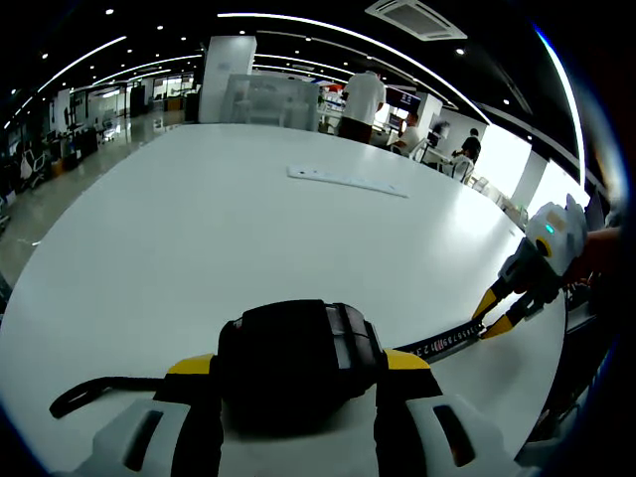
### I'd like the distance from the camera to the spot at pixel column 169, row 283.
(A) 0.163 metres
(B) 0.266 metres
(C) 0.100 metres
(A) 0.163 metres

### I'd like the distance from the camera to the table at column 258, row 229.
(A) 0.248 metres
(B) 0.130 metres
(A) 0.248 metres

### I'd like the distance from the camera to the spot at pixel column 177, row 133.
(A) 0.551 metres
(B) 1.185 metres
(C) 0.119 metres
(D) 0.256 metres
(A) 0.551 metres

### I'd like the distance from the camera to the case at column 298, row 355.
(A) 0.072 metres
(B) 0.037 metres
(A) 0.072 metres

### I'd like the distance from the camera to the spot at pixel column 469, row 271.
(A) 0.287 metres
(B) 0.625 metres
(A) 0.287 metres

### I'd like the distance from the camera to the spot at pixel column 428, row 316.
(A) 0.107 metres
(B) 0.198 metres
(B) 0.198 metres

